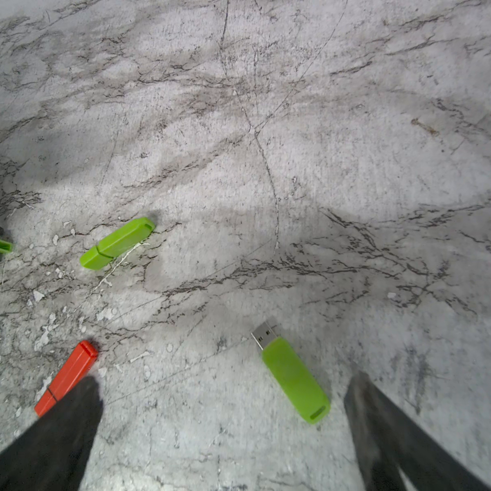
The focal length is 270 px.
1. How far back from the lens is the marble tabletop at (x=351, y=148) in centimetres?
approximately 20.5cm
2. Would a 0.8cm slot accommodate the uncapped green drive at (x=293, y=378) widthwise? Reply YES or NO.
NO
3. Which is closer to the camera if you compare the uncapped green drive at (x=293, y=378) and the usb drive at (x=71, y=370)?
the uncapped green drive
